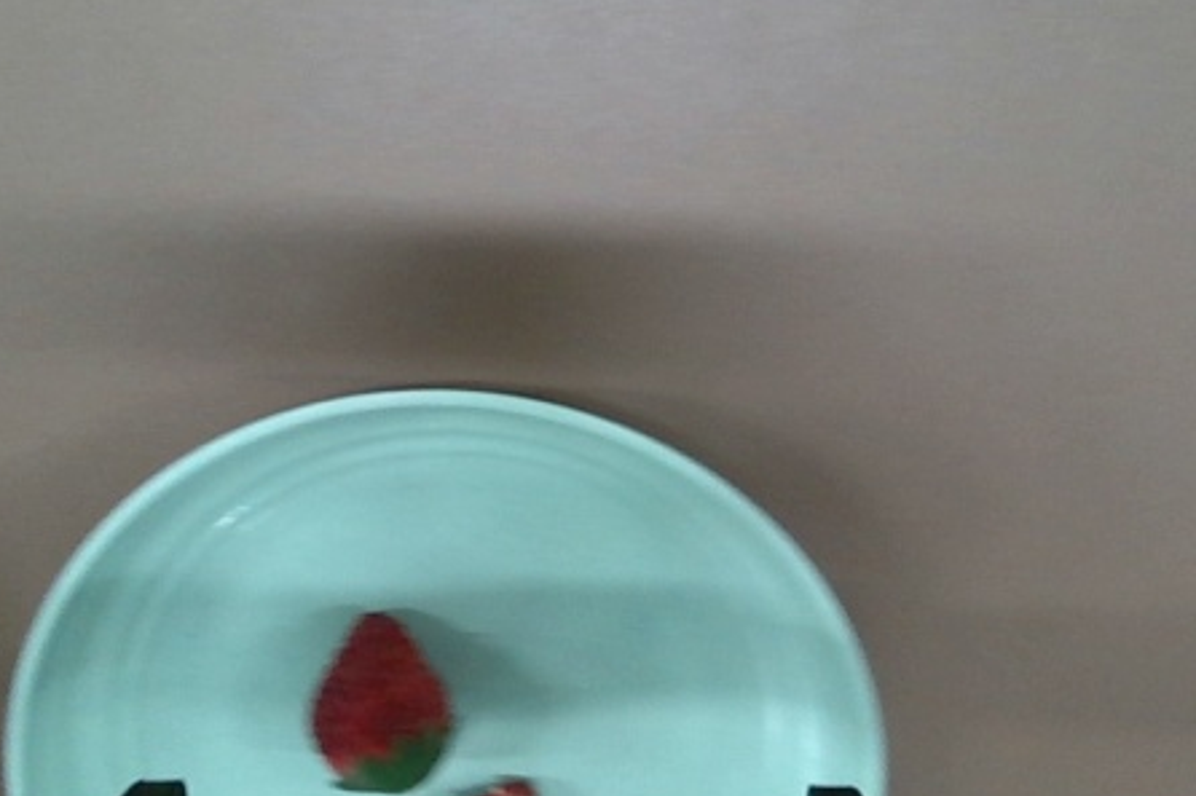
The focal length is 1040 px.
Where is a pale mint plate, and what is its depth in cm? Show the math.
Position in the image: (639, 644)
Opposite edges: (9, 718), (880, 718)
Apparent size = 880 − 9 = 871 px
Real size ≈ 19.1 cm
Distance from the camera = focal length × real size ÷ apparent size = 1040 × 19.1 ÷ 871 = 22.8 cm
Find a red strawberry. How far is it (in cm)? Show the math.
Position in the image: (382, 708)
Opposite edges: (347, 786), (416, 647)
Apparent size = √((416 − 347)² + (786 − 647)²) = 155 px
Real size ≈ 3.3 cm
Distance from the camera = focal length × real size ÷ apparent size = 1040 × 3.3 ÷ 155 = 22.1 cm
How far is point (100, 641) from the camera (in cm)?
23.5
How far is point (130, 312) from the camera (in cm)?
22.9
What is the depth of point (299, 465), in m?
0.229
